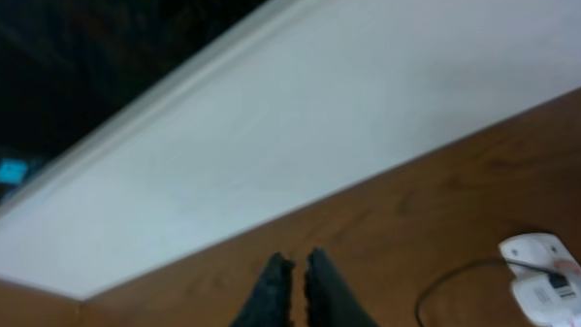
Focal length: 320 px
Figure out whether the spot at [13, 219] or the white wall @ [270, 133] is nearer the camera.
Answer: white wall @ [270, 133]
Estimate depth: the spot at [249, 249]. Use inches. Leave out the unit.
Answer: 28.1
the depth at the spot at [449, 84] (inches)? Leave out the unit.
Answer: 19.2
So how far away from us is the spot at [572, 127] in this picture (inches)? Leave out the unit.
Answer: 18.9
How far does the spot at [249, 249] sit from the white wall @ [270, 133] (inches)? Leave out the unit.
Answer: 12.3
Calculate the distance from the spot at [572, 127] to the spot at [389, 26]. Use inches. Leave out the unit.
Answer: 13.1
Estimate the camera's range to the spot at [431, 163]. Use inches. Leave out the unit.
Answer: 22.8
is the spot at [389, 26] nearer to camera compared to the spot at [426, 198]
Write 1 for yes and 0 for no.
Answer: 1
